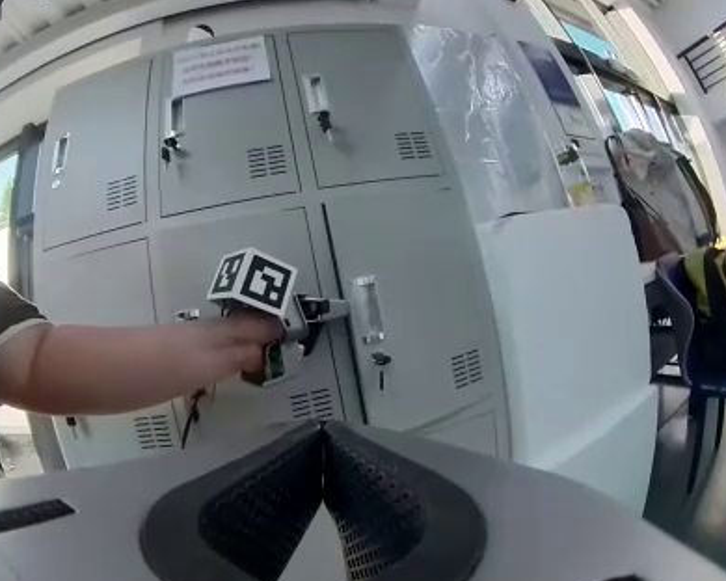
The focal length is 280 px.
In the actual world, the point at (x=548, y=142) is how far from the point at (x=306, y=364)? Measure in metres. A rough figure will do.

roughly 0.92 metres

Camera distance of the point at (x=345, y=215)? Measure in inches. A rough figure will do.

19 inches, roughly.

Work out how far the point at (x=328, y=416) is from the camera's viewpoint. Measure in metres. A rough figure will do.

Its depth is about 0.46 metres.

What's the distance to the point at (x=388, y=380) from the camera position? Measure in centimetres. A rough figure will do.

The depth is 49 centimetres.

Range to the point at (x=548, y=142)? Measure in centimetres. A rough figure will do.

Its depth is about 73 centimetres.

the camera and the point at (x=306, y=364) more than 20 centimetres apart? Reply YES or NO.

YES

